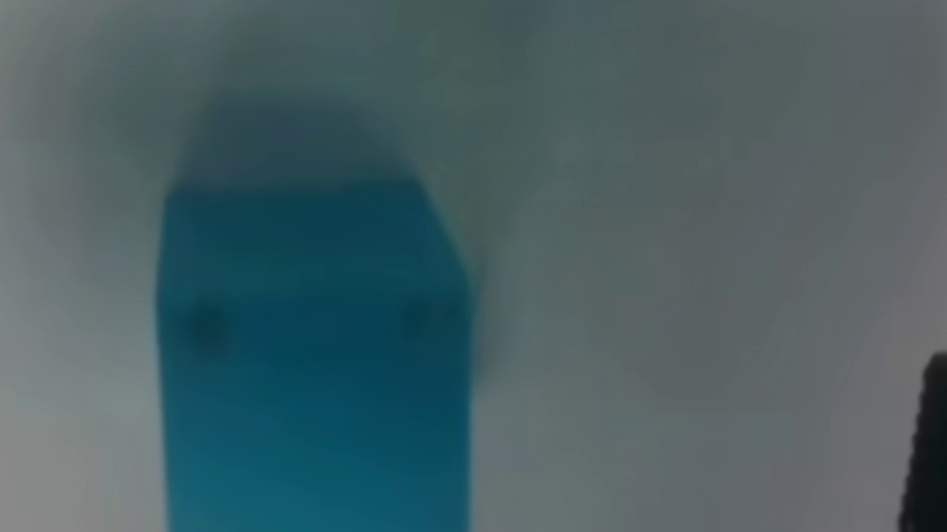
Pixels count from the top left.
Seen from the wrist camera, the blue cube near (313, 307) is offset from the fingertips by 0.005 m left.
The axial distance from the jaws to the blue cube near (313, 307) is 0.037 m.
